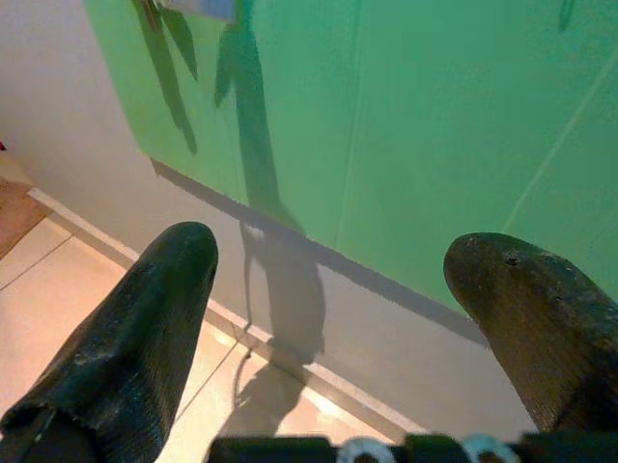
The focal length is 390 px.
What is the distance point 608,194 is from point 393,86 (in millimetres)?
130

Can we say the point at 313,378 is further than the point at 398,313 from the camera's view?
Yes

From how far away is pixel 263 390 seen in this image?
2.486ft

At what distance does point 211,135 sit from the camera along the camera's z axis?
1.229 feet

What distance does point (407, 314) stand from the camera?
15.74 inches

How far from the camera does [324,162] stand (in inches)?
12.18

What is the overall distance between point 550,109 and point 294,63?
156 mm

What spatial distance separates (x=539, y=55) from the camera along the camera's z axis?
184 millimetres

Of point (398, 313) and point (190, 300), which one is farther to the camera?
point (398, 313)

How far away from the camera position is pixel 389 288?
1.259 ft

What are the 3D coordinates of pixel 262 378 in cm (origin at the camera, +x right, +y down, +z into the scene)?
(-9.2, 30.0, 77.0)

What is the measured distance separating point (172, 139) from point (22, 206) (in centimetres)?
86.3

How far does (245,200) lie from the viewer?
1.377 feet

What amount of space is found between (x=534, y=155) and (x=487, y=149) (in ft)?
0.081

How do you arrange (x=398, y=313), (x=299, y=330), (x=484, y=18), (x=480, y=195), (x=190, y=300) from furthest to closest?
(x=299, y=330) → (x=398, y=313) → (x=480, y=195) → (x=484, y=18) → (x=190, y=300)

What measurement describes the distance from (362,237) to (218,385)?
0.565 metres

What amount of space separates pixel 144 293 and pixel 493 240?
7.4 centimetres

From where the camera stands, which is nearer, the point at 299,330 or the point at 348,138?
the point at 348,138

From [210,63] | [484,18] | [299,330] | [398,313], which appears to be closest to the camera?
[484,18]

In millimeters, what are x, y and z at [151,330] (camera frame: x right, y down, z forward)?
(-26, 17, 63)

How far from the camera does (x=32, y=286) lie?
0.902 metres

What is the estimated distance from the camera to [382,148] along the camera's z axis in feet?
0.880

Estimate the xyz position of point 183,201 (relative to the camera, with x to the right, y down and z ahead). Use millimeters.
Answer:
(-169, -34, 530)
